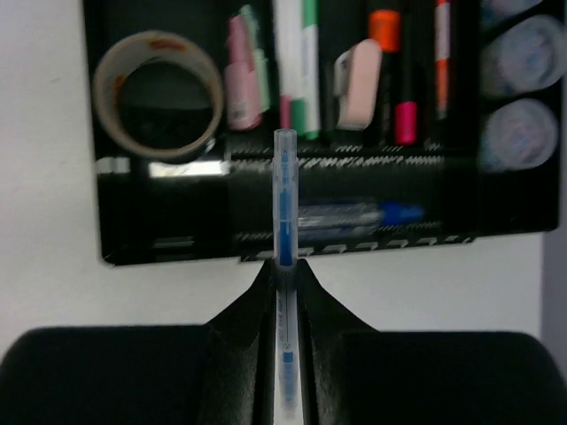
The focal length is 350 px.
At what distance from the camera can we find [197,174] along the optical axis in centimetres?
28.4

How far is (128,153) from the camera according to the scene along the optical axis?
266 millimetres

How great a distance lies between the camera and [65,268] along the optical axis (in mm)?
270

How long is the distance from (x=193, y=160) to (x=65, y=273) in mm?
134

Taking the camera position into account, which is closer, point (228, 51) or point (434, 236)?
point (228, 51)

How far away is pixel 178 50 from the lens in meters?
0.245

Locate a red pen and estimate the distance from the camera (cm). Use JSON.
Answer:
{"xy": [441, 53], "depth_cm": 31.2}

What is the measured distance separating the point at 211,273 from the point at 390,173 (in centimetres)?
18.1

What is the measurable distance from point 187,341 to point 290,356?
0.108 m

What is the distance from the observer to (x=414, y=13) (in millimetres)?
307

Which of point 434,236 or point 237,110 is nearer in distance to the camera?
point 237,110

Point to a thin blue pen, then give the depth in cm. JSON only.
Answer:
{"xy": [285, 190], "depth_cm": 12.8}

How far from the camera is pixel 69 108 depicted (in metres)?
0.261

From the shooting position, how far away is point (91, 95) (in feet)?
0.733

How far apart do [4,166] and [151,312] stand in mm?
156

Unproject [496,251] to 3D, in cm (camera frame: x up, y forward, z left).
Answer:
(-3.4, 36.1, -21.5)

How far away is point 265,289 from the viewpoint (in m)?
0.108

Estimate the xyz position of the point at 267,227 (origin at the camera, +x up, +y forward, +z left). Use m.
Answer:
(-0.008, 0.291, 0.020)

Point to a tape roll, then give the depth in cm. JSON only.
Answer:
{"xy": [159, 93], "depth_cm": 27.4}
